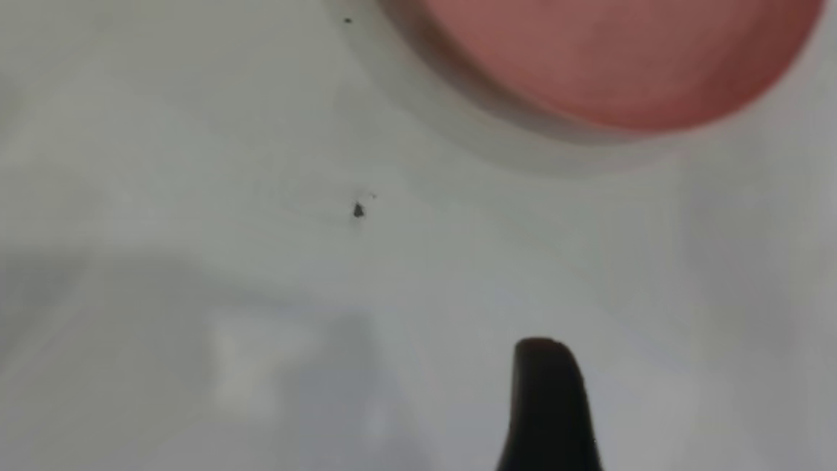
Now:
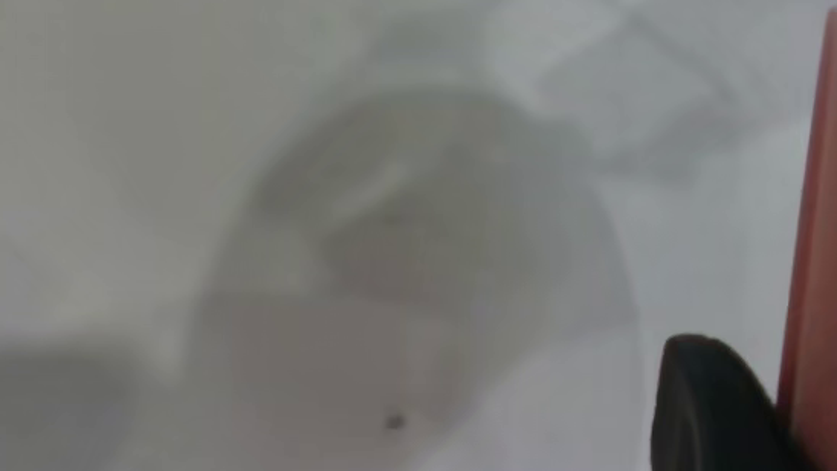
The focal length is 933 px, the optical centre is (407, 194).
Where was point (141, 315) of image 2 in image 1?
[103, 121]
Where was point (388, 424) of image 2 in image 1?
[353, 206]
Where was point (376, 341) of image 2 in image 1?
[334, 132]
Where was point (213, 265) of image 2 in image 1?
[166, 70]
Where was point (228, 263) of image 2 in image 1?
[181, 67]
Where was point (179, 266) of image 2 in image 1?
[133, 73]
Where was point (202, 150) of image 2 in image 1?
out of view
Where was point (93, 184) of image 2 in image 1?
out of view
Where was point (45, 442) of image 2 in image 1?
[29, 239]
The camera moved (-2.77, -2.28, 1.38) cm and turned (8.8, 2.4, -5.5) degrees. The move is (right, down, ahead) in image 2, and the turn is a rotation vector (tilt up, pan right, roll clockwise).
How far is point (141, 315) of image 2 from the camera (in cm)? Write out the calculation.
In image 1: (103, 121)
Lens distortion: small
With the camera's turn undone = (103, 121) rotated by (-8.8, -2.4, 5.5) degrees = (62, 233)
Disparity in y = 233 − 315 = -82 px
Pixels from centre = 233 − 194 = 39 px
Depth = (focal length × move down − pixels from centre × move ahead) ÷ disparity = (933 × (-2.28) − 39 × 1.38) ÷ (-82) = (-2127.24 − 53.82) ÷ (-82) = -2181.06 ÷ (-82) = 26.6 cm
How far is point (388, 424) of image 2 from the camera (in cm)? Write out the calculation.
In image 1: (353, 206)
Lens distortion: small
With the camera's turn undone = (353, 206) rotated by (-8.8, -2.4, 5.5) degrees = (305, 344)
Disparity in x = 305 − 388 = -83 px
Pixels from centre = 305 − 407 = -102 px
Depth = (focal length × move right − pixels from centre × move ahead) ÷ disparity = (933 × (-2.77) − (-102) × 1.38) ÷ (-83) = (-2584.41 − (-140.76)) ÷ (-83) = -2443.65 ÷ (-83) = 29.4 cm
